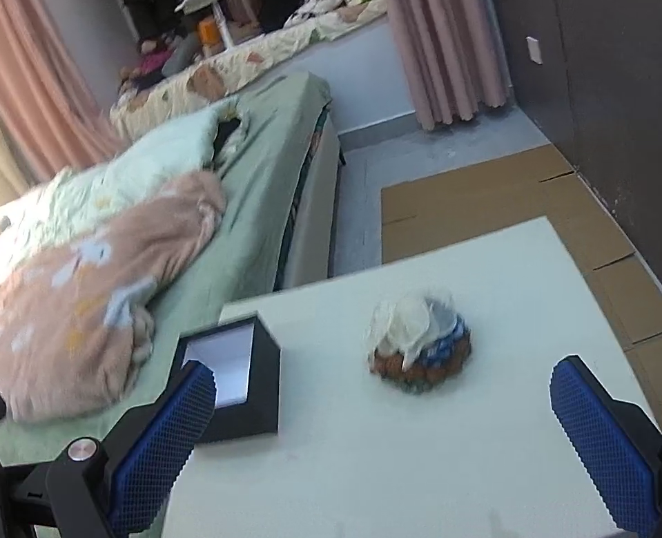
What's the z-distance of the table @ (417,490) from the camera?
Its depth is about 0.299 meters.

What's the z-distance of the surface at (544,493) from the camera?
Its depth is about 0.250 meters.

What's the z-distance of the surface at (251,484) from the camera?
Its depth is about 0.360 meters.

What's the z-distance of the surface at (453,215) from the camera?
Its depth is about 1.310 meters.

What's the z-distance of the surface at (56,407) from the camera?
Its depth is about 0.502 meters.

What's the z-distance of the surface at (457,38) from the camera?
Its depth is about 1.488 meters.

